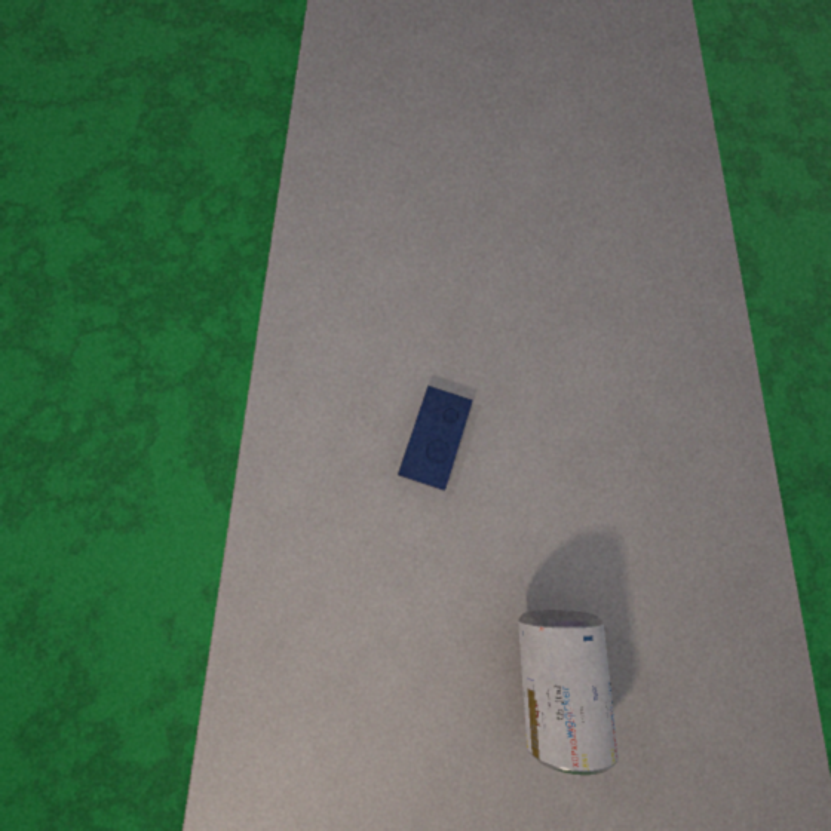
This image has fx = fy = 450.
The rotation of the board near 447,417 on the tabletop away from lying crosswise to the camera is 72 degrees.
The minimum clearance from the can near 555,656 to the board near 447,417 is 14 centimetres.
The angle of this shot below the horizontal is 74 degrees.
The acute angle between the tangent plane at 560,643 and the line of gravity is 69 degrees.
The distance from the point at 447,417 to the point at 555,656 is 24 centimetres.
